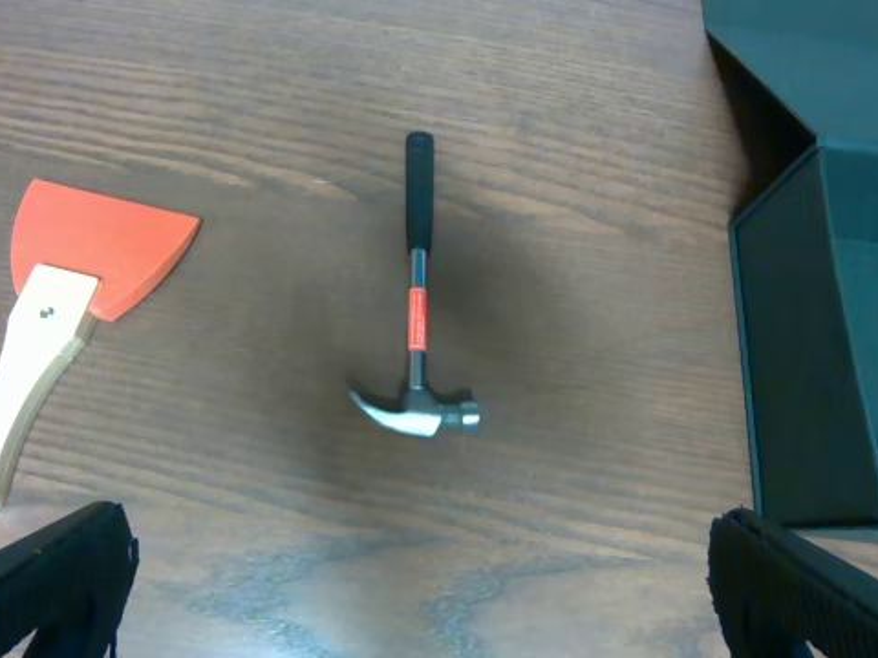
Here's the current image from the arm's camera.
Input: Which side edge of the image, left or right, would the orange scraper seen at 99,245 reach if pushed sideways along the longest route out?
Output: Right
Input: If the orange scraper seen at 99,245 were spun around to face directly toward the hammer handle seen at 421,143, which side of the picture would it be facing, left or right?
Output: Right
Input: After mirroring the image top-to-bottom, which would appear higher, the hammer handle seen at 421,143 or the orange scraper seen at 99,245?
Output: The orange scraper
